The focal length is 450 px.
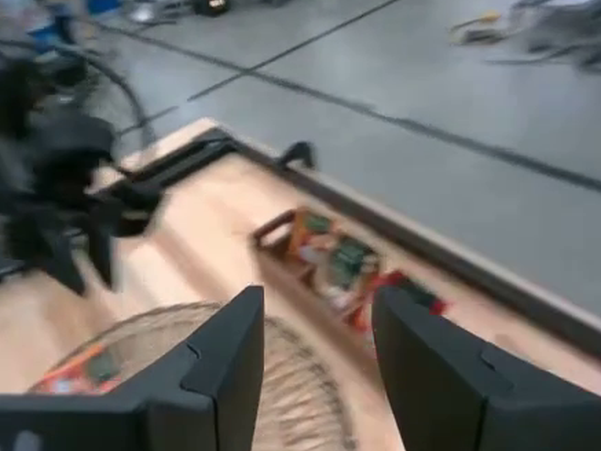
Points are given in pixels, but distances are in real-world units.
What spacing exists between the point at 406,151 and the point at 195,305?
1891 mm

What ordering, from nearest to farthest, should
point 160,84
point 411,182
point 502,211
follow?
point 502,211 → point 411,182 → point 160,84

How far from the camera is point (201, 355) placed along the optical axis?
70mm

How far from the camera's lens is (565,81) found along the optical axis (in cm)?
246.9

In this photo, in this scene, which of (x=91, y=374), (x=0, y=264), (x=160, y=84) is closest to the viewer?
(x=91, y=374)

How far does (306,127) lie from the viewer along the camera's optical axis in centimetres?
266.0

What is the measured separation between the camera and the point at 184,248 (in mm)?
643

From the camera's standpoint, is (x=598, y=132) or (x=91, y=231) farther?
(x=598, y=132)

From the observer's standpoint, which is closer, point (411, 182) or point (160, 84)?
point (411, 182)

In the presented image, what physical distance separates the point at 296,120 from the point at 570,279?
1.746 meters

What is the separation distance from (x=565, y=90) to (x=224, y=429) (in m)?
2.832

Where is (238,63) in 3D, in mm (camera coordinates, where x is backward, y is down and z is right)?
(-3639, -1327, -511)

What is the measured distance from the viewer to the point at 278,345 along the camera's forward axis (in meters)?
0.487

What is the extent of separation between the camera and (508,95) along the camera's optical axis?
2.487 m

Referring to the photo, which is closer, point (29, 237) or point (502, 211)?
point (29, 237)

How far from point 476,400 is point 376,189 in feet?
6.687

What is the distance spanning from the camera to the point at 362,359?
437 millimetres

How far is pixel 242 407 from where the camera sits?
3.00 inches

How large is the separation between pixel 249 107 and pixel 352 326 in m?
2.718

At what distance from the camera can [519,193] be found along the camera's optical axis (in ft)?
6.126

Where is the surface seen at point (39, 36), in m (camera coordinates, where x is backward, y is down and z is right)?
(-0.972, -0.429, -0.592)

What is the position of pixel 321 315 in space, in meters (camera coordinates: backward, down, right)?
(-0.470, 0.094, 0.021)

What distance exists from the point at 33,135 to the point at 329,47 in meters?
3.500
